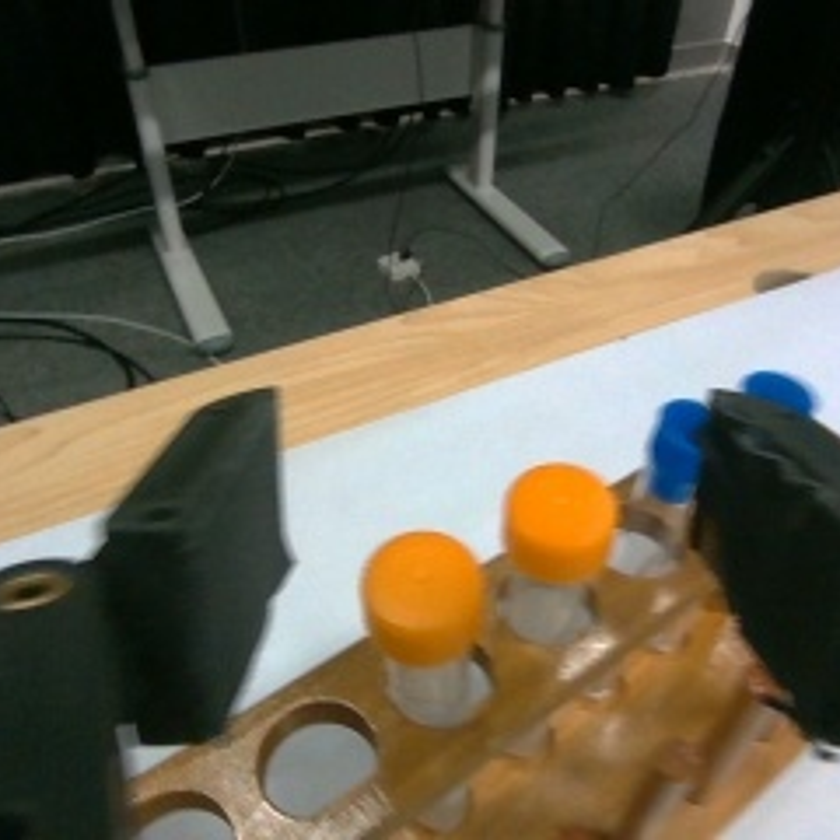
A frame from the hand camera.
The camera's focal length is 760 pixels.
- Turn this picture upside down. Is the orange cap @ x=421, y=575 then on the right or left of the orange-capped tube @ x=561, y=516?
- right
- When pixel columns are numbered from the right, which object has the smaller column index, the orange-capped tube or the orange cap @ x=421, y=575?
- the orange-capped tube
